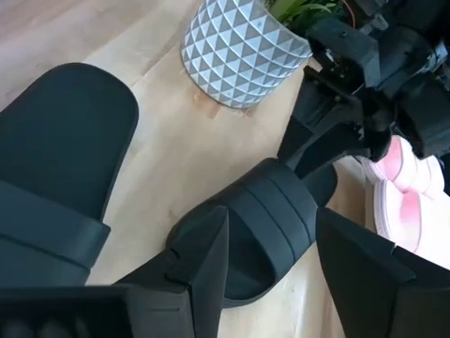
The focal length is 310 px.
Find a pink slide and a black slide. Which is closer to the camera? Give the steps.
Pink slide: pixel (419, 220), depth ~ 37.4 cm
Black slide: pixel (267, 200), depth ~ 26.6 cm
Compare the depths: 26.6 < 37.4
Answer: black slide
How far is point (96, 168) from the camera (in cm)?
22.1
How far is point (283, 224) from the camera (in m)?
0.265
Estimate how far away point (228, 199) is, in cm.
25.9
